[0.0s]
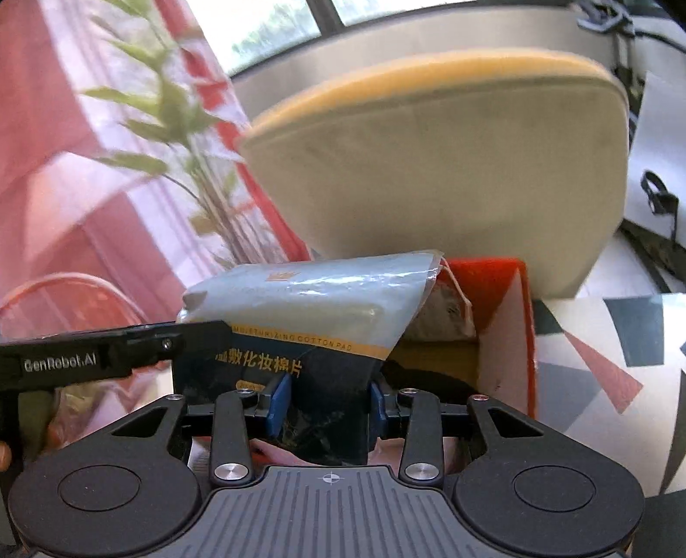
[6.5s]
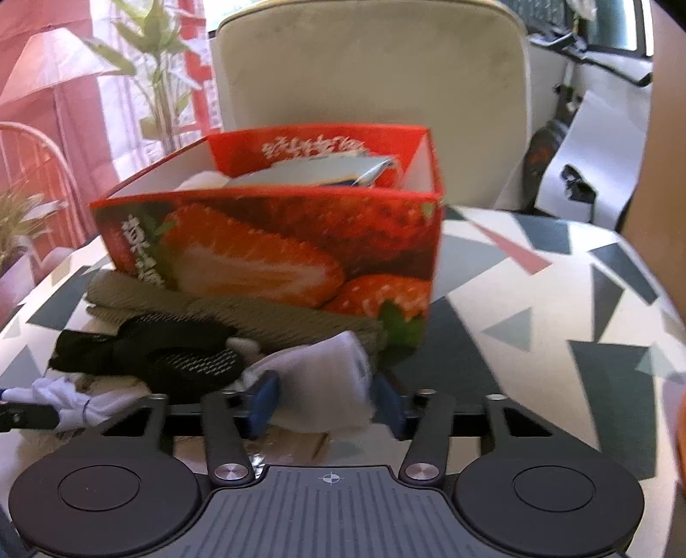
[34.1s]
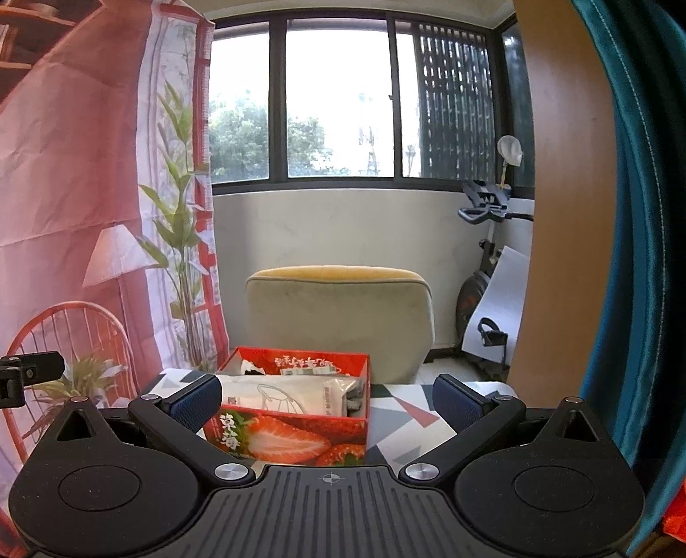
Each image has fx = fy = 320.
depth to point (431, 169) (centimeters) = 199.5
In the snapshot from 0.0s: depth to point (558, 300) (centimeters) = 38.3
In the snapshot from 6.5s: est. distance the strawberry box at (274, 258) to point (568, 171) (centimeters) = 102.2
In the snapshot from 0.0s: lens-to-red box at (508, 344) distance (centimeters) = 25.7
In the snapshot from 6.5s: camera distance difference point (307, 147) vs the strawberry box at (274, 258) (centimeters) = 16.9
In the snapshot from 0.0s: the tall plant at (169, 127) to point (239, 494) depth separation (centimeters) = 50.6
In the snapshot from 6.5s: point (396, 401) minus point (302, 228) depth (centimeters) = -11.0
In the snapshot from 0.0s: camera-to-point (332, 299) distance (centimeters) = 14.3
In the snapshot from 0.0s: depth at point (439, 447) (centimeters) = 6.4
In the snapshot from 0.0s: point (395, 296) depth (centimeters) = 14.0
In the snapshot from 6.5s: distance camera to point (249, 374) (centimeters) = 16.2
